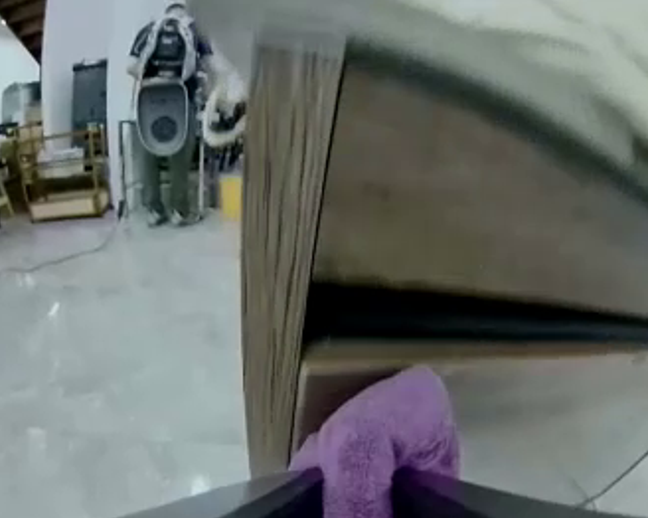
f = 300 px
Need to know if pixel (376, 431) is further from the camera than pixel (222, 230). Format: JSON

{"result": false}

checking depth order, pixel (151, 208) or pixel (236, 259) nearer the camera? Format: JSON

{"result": "pixel (236, 259)"}

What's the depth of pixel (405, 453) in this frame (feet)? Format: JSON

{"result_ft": 0.3}

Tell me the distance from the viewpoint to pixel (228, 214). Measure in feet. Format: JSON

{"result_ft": 8.0}

